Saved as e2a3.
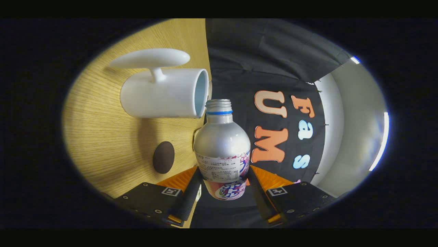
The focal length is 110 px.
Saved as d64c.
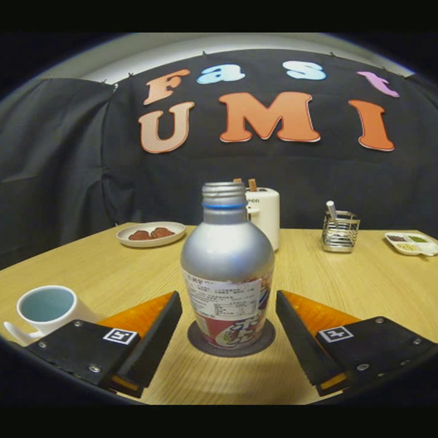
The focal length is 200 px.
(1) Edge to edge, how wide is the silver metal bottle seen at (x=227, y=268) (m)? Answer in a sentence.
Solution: I'd estimate 0.067 meters.
